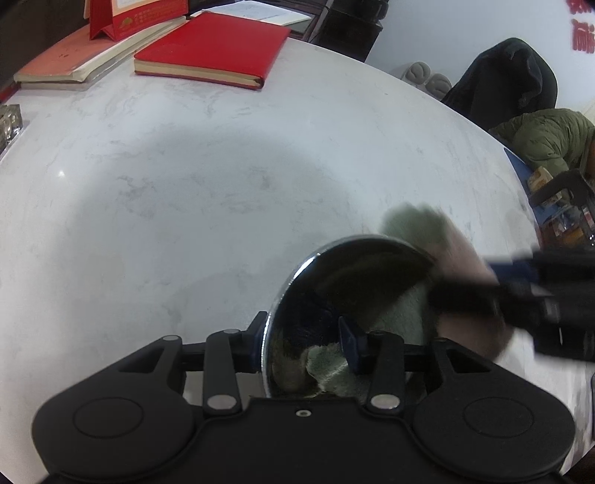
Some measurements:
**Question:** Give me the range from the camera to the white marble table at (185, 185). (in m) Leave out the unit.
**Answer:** 0.198

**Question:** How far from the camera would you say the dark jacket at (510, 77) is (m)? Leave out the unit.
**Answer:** 0.742

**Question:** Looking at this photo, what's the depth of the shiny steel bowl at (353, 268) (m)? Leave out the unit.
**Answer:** 0.143

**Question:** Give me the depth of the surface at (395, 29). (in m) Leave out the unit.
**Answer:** 1.262

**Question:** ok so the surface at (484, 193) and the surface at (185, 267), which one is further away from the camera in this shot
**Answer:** surface at (484, 193)

